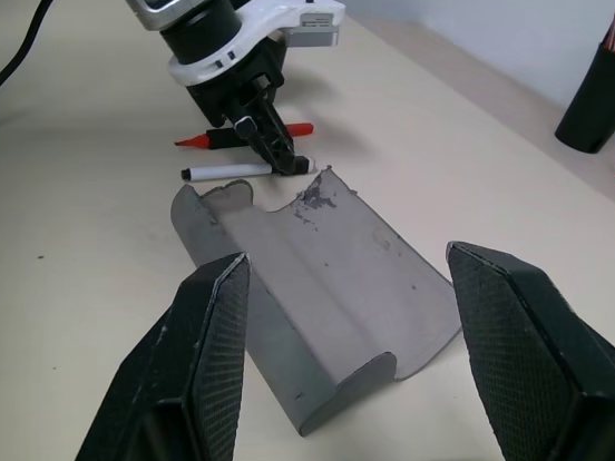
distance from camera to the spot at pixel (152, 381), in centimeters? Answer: 6.1 cm
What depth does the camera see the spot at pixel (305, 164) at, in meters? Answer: 0.369 m
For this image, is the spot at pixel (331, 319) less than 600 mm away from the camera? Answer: yes
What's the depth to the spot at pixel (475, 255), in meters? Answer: 0.089 m
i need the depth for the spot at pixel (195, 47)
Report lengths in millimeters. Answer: 271 mm
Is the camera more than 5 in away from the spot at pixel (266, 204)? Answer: yes
